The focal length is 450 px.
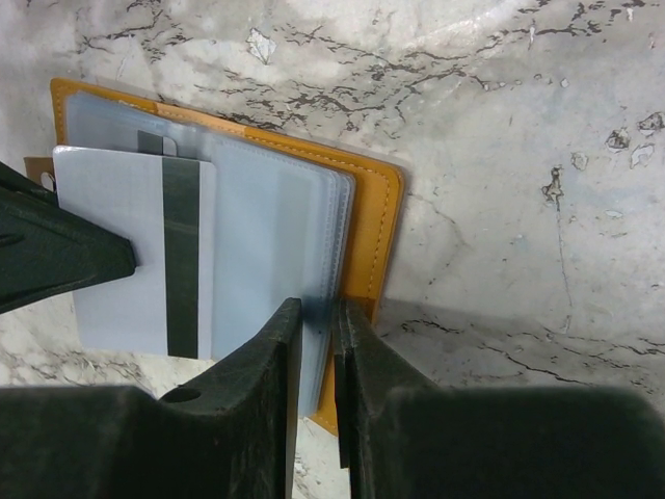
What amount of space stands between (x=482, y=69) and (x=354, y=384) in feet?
0.28

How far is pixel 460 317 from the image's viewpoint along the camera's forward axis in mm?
135

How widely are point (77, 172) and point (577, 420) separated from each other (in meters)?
0.17

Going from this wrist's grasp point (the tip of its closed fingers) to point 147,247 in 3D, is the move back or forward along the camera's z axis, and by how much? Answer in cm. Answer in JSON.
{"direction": "forward", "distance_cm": 2.2}

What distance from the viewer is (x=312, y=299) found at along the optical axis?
148 millimetres

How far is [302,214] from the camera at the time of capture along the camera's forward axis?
14.1 centimetres

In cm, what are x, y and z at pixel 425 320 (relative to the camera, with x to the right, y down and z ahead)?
(2.9, 2.2, 14.1)

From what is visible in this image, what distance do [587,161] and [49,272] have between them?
0.564 feet

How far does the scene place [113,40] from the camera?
0.18 meters

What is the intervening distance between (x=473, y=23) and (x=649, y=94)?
1.73 inches

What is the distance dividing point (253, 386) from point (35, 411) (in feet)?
0.15

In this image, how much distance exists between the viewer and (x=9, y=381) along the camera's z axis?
0.33m

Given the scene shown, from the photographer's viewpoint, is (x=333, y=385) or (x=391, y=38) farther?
(x=333, y=385)

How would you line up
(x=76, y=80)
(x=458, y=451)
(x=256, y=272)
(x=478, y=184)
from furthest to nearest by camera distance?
1. (x=76, y=80)
2. (x=256, y=272)
3. (x=478, y=184)
4. (x=458, y=451)

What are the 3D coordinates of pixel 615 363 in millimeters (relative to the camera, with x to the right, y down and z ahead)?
(74, 30, 116)

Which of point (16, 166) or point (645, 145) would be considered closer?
point (645, 145)

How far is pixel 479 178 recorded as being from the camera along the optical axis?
0.397 feet

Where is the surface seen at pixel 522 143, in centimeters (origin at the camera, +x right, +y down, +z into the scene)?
(4.8, -2.7, 11.3)

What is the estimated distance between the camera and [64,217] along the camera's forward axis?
0.16 meters

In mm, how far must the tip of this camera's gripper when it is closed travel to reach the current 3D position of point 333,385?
35

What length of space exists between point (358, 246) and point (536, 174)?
55mm

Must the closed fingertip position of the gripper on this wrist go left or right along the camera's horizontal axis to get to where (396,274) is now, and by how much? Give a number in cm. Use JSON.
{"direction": "right", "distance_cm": 2.4}

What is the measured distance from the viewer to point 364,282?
145mm

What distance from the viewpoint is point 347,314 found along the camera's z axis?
12.4 centimetres

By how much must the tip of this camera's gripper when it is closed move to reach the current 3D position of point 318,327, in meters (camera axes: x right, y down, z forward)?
(-0.001, 0.007, 0.002)

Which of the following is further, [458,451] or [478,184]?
[478,184]

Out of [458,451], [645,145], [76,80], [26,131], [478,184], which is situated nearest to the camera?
[458,451]
